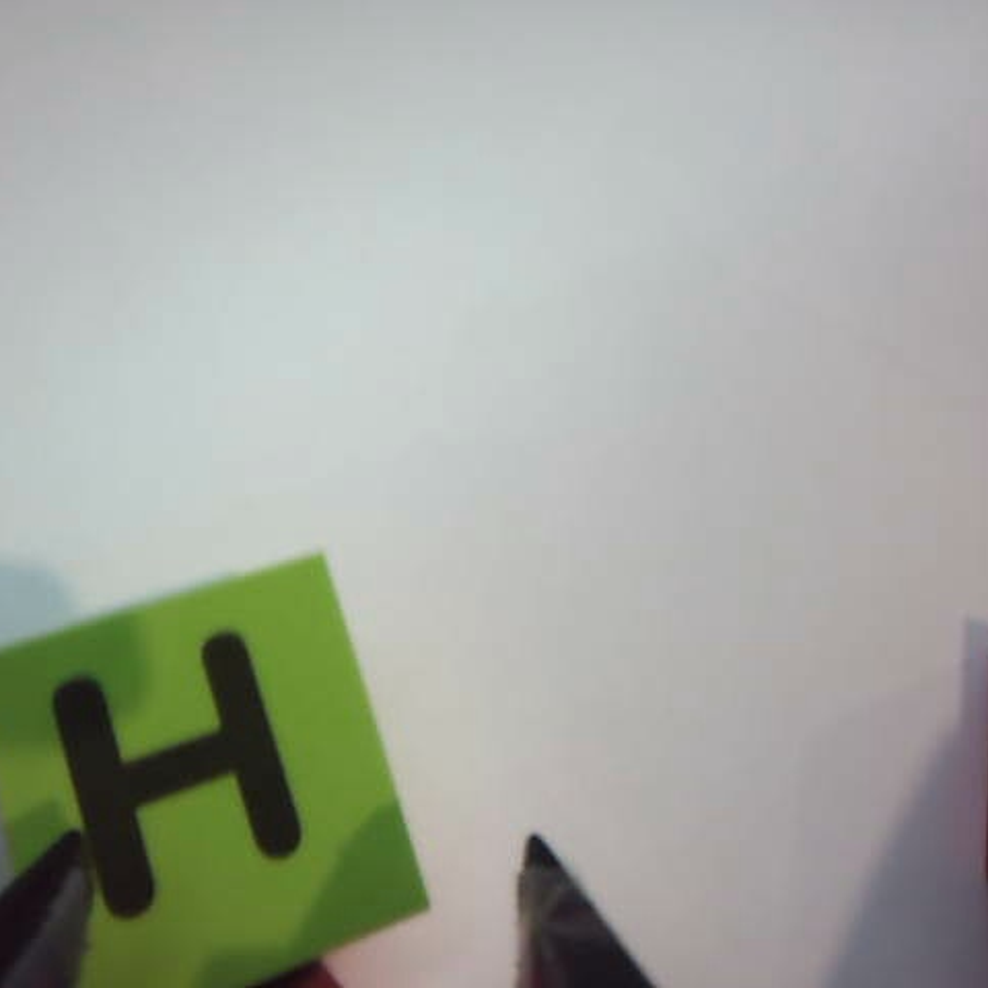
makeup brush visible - No.
